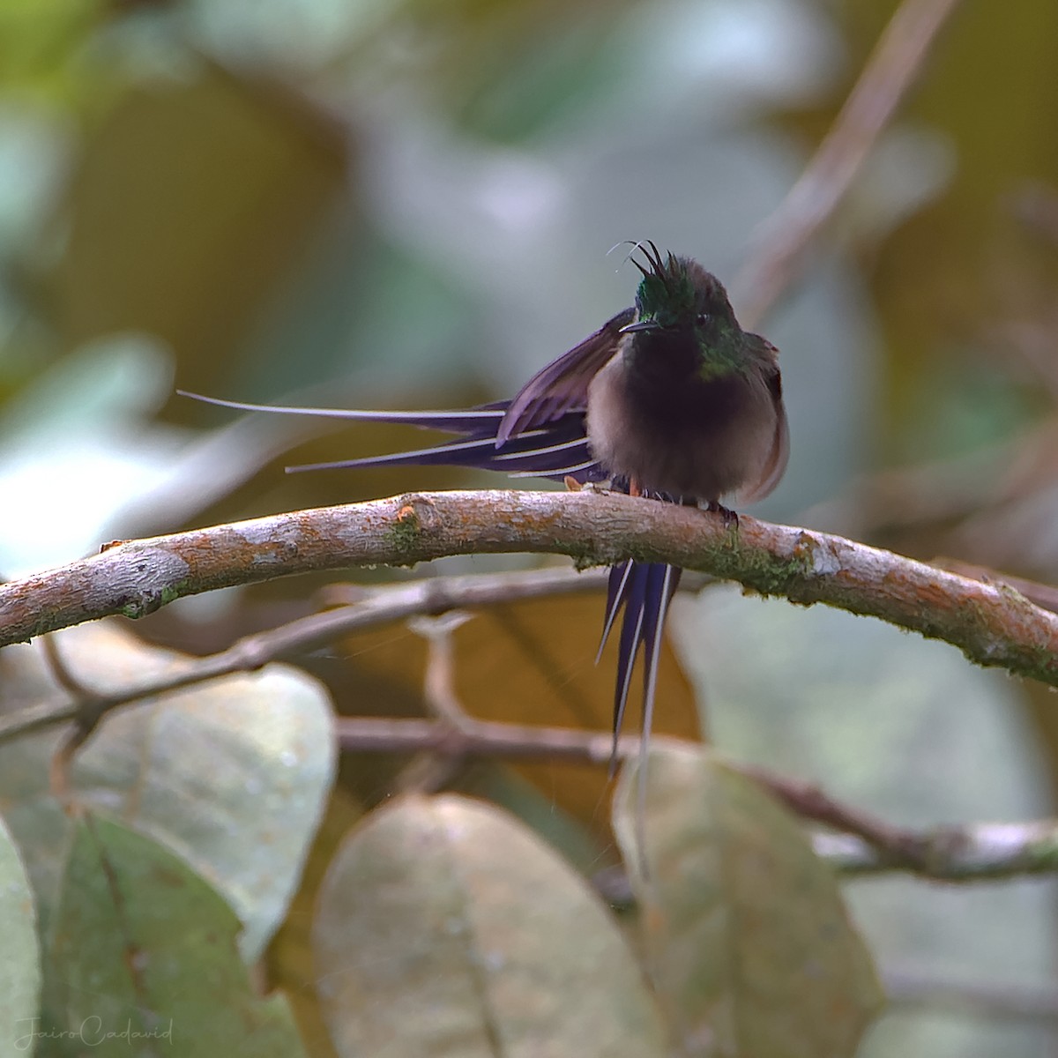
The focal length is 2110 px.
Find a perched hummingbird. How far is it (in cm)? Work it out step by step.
Position in the image: (629, 428)
Edge pixels: (294, 466), (777, 377)
Apparent size = √((777 - 294)² + (466 - 377)²) = 491 px
Actual size ≈ 7.0 cm
Distance from the camera = focal length × actual size / apparent size = 2110 × 7.0 / 491 = 30.1 cm
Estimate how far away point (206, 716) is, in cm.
31.4
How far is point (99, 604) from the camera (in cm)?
24.1
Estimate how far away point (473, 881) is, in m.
0.305
